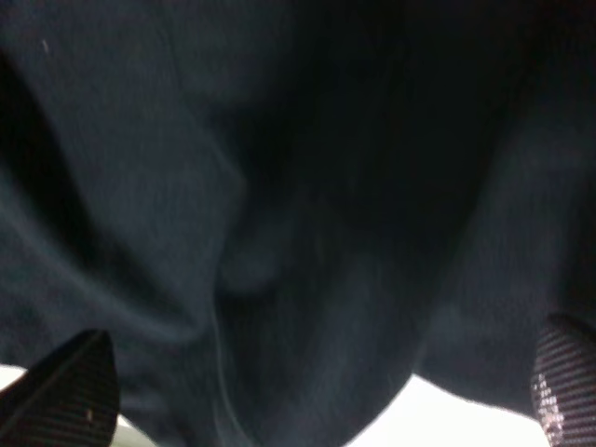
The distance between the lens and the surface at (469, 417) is 19.0 centimeters.
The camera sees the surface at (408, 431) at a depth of 20.5 centimeters.
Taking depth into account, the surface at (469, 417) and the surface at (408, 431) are 2.5 centimeters apart.
